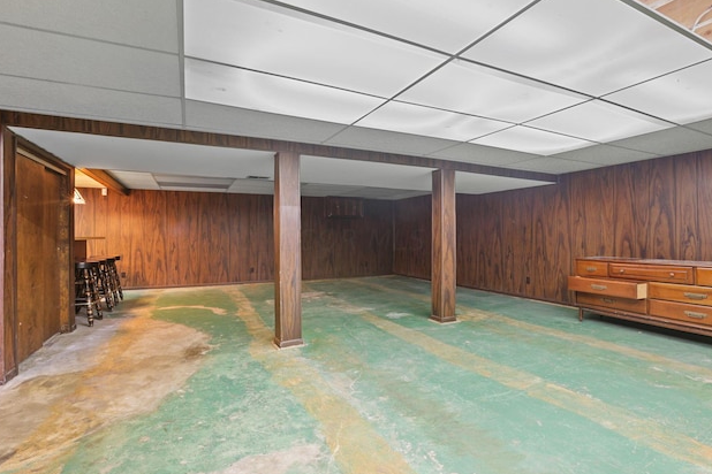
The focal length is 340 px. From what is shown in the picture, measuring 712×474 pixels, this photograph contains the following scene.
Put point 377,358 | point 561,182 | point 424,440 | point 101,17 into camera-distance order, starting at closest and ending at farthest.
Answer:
1. point 101,17
2. point 424,440
3. point 377,358
4. point 561,182

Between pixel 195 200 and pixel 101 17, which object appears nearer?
pixel 101 17

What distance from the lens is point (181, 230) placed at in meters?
7.52

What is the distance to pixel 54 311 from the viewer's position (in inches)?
147

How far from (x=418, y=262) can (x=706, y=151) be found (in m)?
5.59

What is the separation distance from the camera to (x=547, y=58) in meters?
1.84

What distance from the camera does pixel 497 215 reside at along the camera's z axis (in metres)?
6.66

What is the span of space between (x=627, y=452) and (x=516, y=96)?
2184 mm

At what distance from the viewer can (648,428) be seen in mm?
1942

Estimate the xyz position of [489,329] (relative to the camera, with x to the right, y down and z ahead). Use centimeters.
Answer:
(157, 110, 399)

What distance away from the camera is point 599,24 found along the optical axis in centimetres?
156

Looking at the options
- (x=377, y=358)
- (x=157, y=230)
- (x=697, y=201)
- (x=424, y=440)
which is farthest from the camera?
(x=157, y=230)

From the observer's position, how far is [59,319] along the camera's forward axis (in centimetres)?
384

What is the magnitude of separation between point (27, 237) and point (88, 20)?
8.74 ft

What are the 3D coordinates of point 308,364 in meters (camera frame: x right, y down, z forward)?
(-0.42, 1.12, 2.93)

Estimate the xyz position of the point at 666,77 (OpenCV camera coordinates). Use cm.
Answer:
(190, -98, 209)

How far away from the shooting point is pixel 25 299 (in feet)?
9.91

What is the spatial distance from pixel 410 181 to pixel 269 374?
144 inches

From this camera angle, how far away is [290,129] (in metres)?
2.98

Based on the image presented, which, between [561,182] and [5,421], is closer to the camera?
[5,421]

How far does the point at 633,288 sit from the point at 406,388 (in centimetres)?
302

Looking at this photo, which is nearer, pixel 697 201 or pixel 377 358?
pixel 377 358

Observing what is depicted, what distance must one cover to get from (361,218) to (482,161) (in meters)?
5.09
